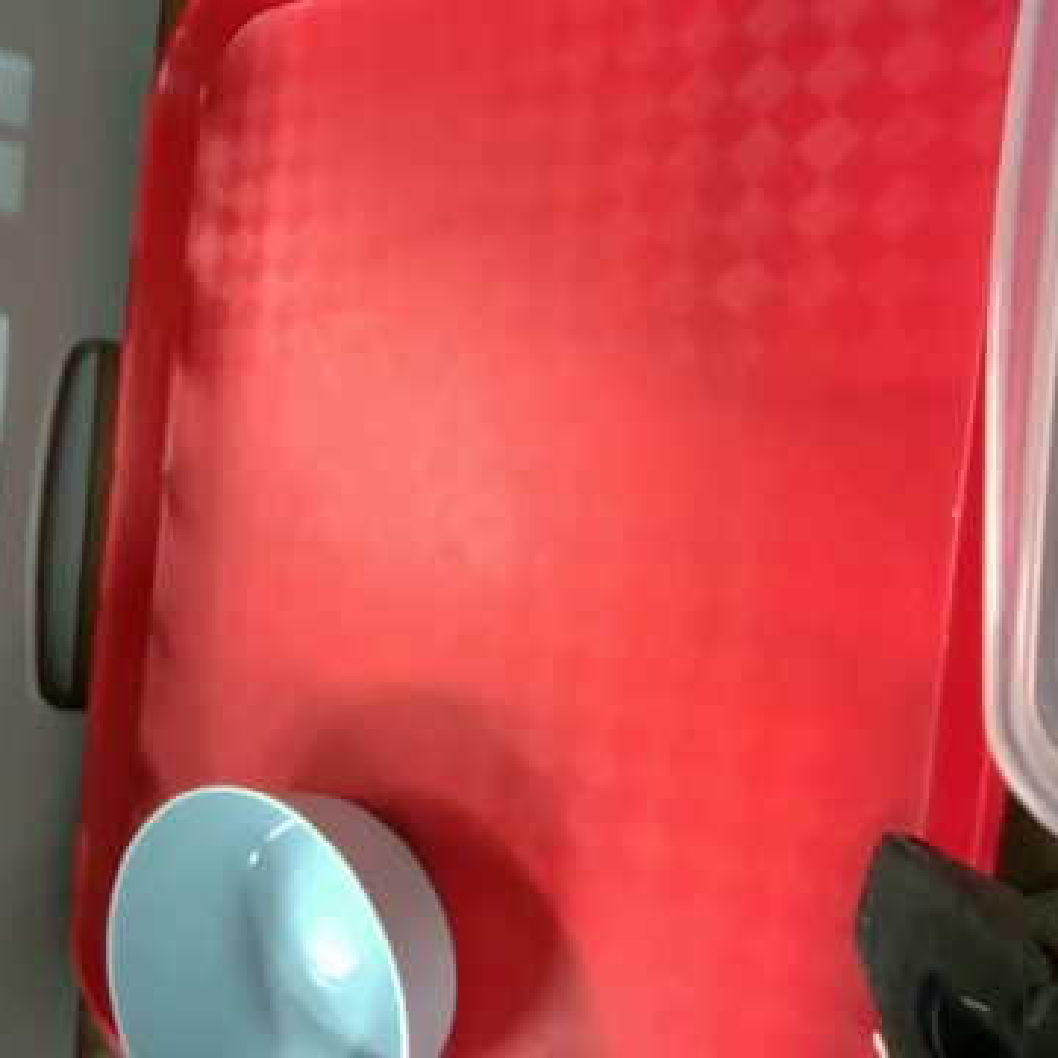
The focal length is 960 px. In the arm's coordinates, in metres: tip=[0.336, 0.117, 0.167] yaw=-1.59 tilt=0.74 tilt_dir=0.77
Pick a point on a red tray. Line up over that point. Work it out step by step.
Red tray: pixel (539, 598)
Where the gripper would land: (778, 703)
Error right in the image ≈ -0.067 m
Error up in the image ≈ 0.026 m
Image right, in the arm's axes = (cos(yaw), sin(yaw)) = (cos(-1.59), sin(-1.59)) = (-0.019, -1.000)
Image up, in the arm's axes = (-sin(yaw), cos(yaw)) = (1.000, -0.019)
Move = error right × image right + error up × image up = -0.067 × (-0.019, -1.000) + 0.026 × (1.000, -0.019) = (0.027, 0.067) m
New position = tip + move = (0.336, 0.117) + (0.027, 0.067) = (0.363, 0.184) m
Distance to move = √(0.027² + 0.067²) = 0.072 m
Lined up before moving (within 0.02 m)? 0.072 ≥ 0.02, so no
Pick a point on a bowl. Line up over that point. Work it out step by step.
Bowl: pixel (277, 953)
Where the gripper would land: (778, 703)
Error right in the image ≈ -0.166 m
Error up in the image ≈ -0.098 m
Image right, in the arm's axes = (cos(yaw), sin(yaw)) = (cos(-1.59), sin(-1.59)) = (-0.019, -1.000)
Image up, in the arm's axes = (-sin(yaw), cos(yaw)) = (1.000, -0.019)
Move = error right × image right + error up × image up = -0.166 × (-0.019, -1.000) + (-0.098) × (1.000, -0.019) = (-0.095, 0.168) m
New position = tip + move = (0.336, 0.117) + (-0.095, 0.168) = (0.241, 0.285) m
Distance to move = √((-0.095)² + 0.168²) = 0.193 m
Lined up before moving (within 0.02 m)? 0.193 ≥ 0.02, so no
